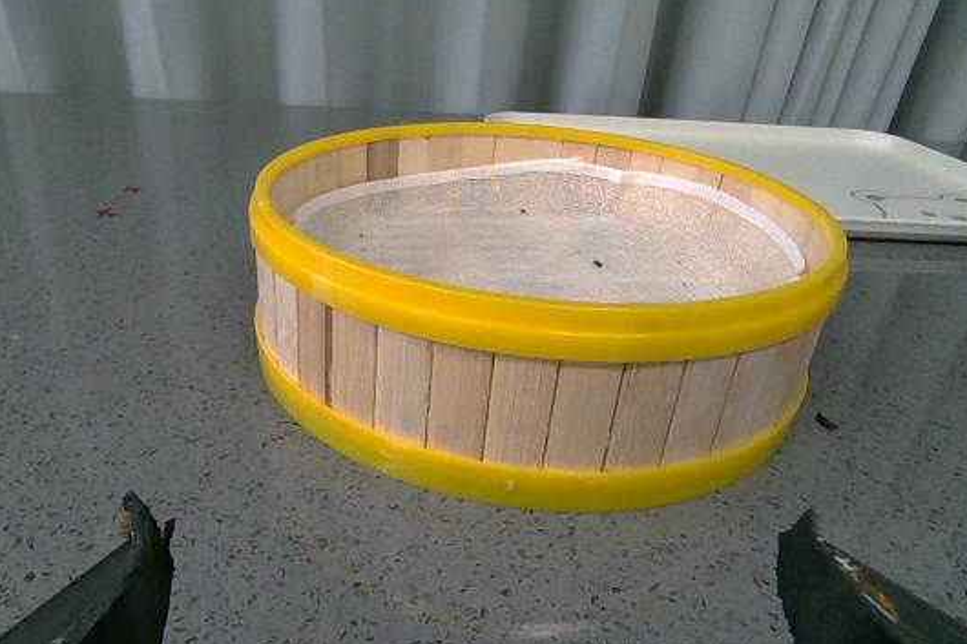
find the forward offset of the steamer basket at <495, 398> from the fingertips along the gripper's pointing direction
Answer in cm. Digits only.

10.2

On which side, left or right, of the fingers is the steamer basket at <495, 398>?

right

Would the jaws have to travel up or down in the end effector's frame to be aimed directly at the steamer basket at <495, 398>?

down

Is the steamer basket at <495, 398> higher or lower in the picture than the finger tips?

higher

